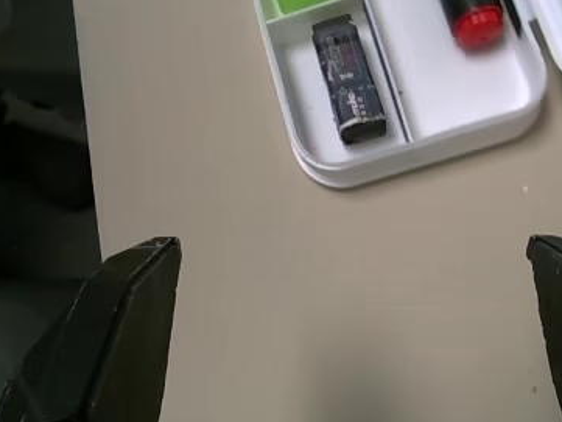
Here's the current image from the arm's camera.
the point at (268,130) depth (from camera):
22 cm.
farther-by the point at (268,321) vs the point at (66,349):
12 cm.
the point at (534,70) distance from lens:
20 cm.
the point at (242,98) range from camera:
23 cm.
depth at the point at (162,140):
23 cm.
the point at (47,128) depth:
103 cm.
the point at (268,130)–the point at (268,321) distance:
7 cm.
